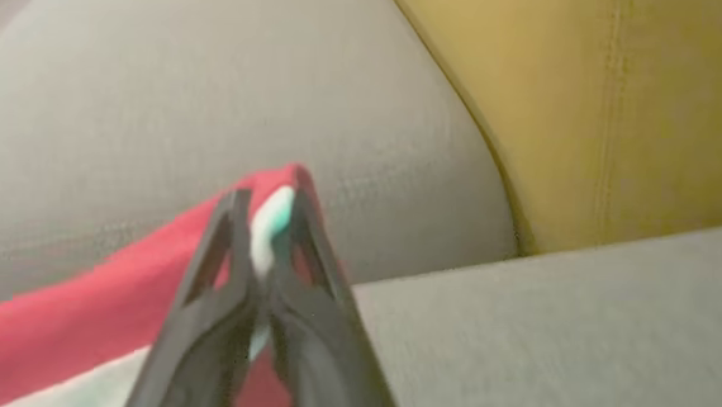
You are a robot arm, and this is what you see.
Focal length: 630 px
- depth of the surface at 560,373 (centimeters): 25.4
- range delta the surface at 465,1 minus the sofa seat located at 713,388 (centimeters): 27.0
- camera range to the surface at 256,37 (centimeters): 60.0
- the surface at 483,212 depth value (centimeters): 47.8
